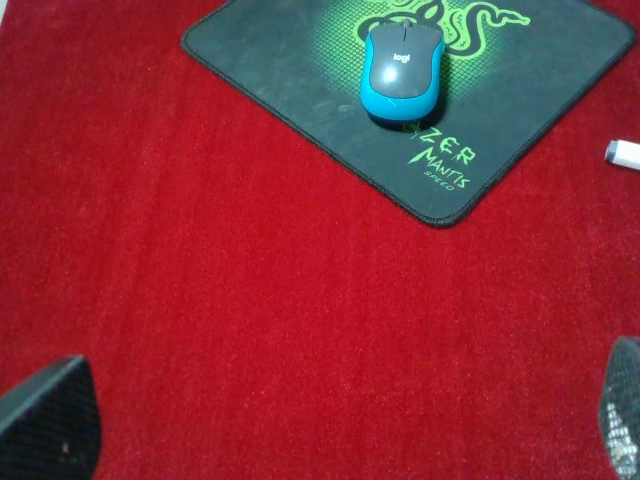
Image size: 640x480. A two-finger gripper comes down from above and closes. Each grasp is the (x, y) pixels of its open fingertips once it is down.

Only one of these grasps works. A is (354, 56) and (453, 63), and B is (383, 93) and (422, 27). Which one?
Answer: A

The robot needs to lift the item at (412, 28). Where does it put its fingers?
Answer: [[347, 81], [453, 89]]

